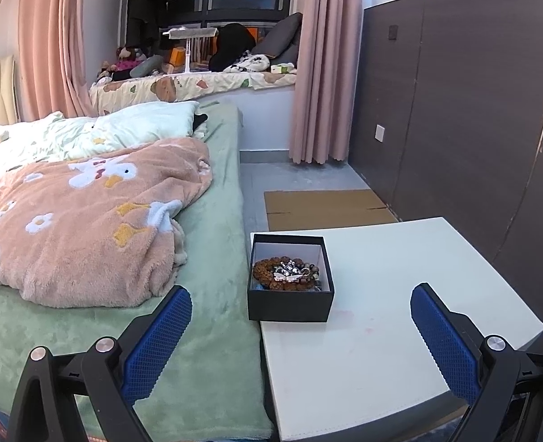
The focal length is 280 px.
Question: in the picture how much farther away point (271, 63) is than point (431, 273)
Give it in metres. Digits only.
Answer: 1.37

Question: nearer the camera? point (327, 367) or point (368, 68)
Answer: point (327, 367)

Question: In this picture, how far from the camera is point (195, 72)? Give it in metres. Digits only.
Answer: 1.68

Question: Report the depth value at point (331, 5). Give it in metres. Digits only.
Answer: 1.31

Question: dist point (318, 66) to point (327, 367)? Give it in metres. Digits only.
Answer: 1.73

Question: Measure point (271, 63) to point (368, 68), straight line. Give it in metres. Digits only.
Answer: 0.71

